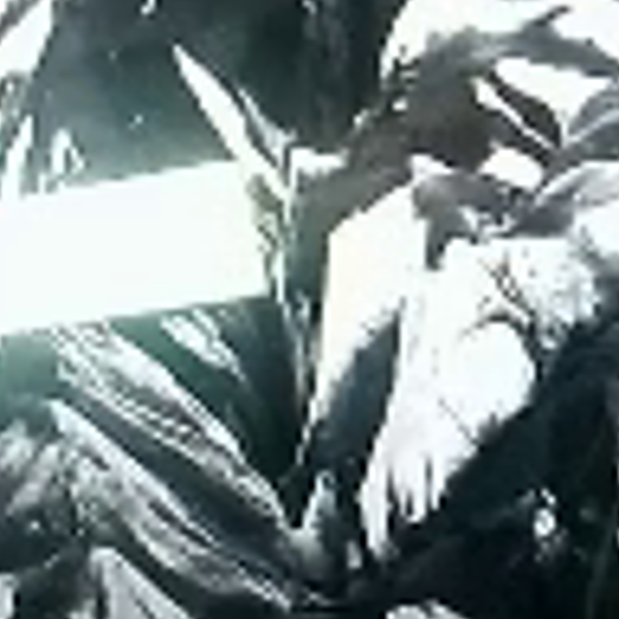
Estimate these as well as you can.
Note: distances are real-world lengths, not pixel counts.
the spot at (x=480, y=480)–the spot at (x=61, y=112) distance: 11.5 centimeters
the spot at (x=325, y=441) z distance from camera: 31.8 centimeters
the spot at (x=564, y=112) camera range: 29.5 centimeters
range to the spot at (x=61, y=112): 30.9 centimeters
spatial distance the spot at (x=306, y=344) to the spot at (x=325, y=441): 2.2 centimeters
